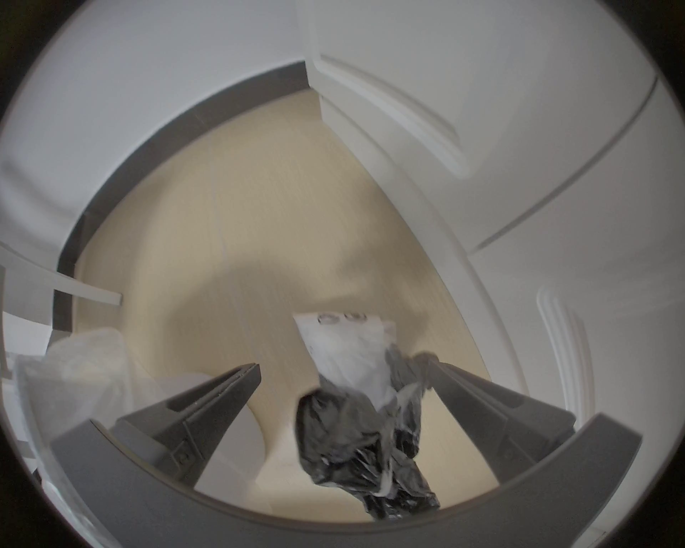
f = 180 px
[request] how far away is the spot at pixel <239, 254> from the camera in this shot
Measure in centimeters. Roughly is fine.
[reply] 26cm
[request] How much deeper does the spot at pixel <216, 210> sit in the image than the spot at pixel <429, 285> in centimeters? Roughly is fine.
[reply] 5cm
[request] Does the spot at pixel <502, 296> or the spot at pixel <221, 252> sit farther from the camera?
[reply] The spot at pixel <221, 252>
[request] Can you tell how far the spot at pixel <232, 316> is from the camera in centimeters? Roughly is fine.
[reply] 23cm
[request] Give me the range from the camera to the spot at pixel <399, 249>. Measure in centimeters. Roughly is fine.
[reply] 25cm
